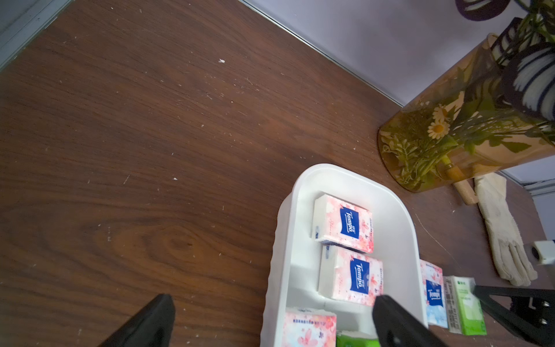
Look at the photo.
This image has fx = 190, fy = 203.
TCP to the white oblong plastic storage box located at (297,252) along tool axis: 0.113m.
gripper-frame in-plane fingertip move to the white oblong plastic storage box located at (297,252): 0.024m right, then 0.080m down.
